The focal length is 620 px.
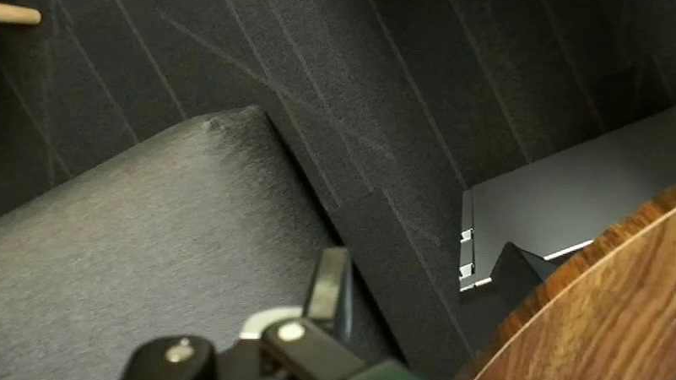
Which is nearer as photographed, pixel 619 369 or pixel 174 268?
pixel 619 369

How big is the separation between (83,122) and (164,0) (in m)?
0.351

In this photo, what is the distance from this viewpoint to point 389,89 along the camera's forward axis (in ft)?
4.329

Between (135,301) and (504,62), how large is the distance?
83.5 cm

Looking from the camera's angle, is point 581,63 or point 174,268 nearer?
point 174,268

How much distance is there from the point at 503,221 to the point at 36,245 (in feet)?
2.606

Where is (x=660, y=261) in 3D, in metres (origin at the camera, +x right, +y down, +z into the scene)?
(0.137, 0.030, 0.251)

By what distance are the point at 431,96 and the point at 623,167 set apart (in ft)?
1.485

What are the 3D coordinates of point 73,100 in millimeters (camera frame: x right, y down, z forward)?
(-607, -205, 1507)

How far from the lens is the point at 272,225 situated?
3.540 ft

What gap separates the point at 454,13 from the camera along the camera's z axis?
125.3 centimetres

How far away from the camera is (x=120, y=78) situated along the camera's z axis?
57.67 inches

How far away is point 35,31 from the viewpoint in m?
1.489

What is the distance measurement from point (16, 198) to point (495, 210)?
1.193 meters

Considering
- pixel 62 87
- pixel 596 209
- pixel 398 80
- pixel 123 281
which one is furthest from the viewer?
pixel 62 87

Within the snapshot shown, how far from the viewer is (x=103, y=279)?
3.579 ft

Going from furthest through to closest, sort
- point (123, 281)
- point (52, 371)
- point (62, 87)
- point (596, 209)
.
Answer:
1. point (62, 87)
2. point (52, 371)
3. point (123, 281)
4. point (596, 209)

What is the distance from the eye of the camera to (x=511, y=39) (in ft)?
4.063

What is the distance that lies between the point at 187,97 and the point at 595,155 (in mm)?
884

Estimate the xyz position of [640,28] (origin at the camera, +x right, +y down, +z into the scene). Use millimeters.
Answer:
(598, -320, 1178)

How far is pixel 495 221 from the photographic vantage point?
996 mm

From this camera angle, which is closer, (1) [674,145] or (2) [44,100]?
(1) [674,145]

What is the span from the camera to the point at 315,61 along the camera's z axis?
1.344 metres
